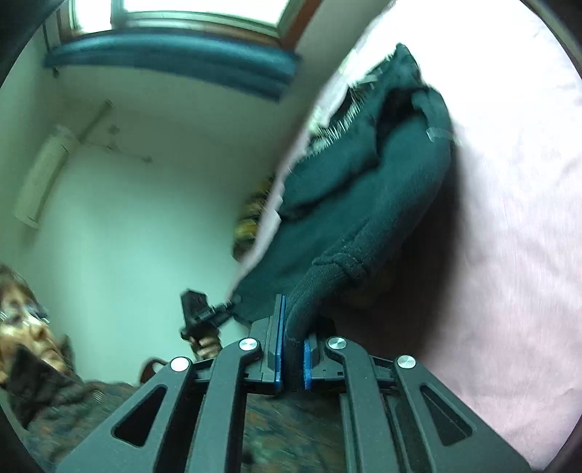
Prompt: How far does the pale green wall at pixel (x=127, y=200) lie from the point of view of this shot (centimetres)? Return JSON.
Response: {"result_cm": 107.5}

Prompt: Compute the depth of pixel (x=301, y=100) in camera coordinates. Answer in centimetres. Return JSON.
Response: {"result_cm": 93.7}

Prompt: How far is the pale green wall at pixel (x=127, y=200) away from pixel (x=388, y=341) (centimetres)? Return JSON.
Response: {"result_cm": 145.9}

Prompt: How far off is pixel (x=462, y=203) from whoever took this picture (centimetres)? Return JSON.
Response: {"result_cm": 16.5}

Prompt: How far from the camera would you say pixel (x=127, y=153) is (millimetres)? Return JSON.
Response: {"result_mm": 1100}

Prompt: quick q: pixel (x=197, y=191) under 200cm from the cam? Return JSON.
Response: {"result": true}

